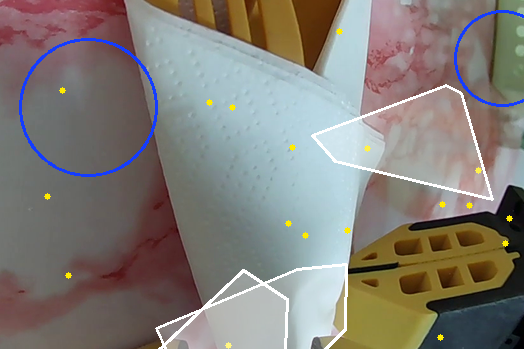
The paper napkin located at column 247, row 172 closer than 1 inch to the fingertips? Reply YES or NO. NO
